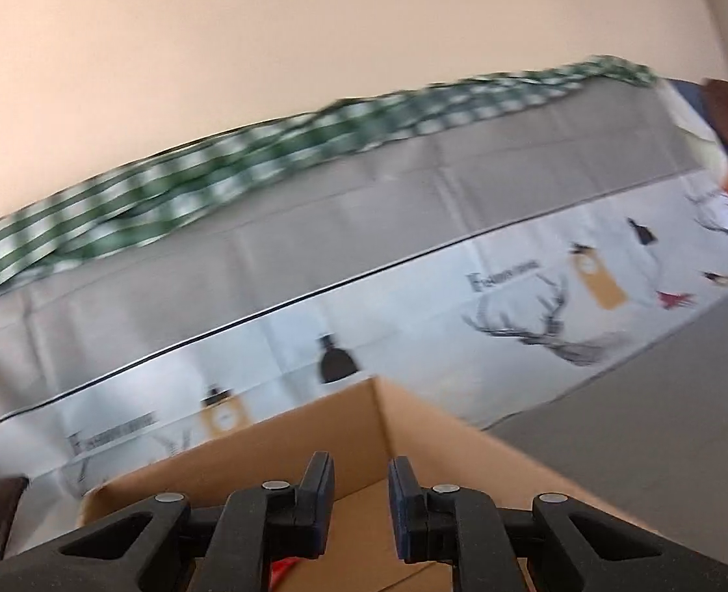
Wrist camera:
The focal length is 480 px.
Seen from the camera, of the point at (426, 185) and the point at (91, 206) the further one is the point at (426, 185).
The distance between the camera and the point at (7, 436) comes out to 50.2 cm.
The depth of the point at (504, 172) is 78.1 cm.
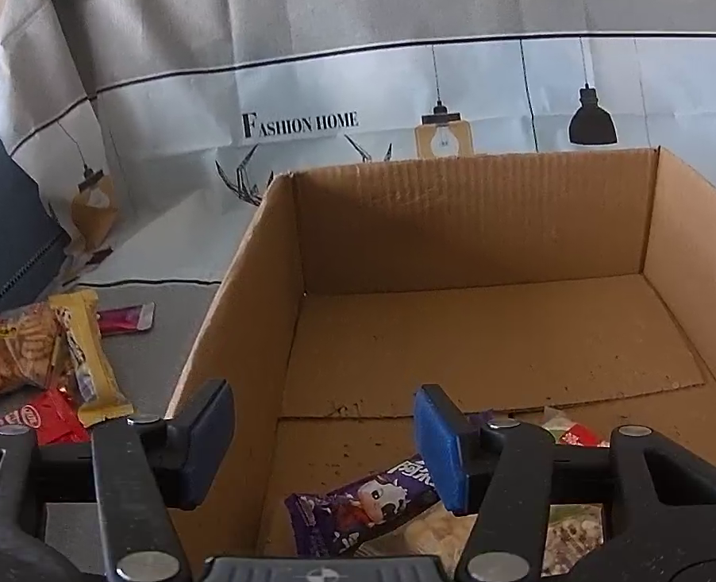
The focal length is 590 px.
Seen from the camera, of the point at (291, 256) and the point at (244, 272) the further one is the point at (291, 256).
The distance between the camera and the point at (353, 77) comes out to 61.2 cm.
The depth of the point at (395, 184) is 40.0 cm.
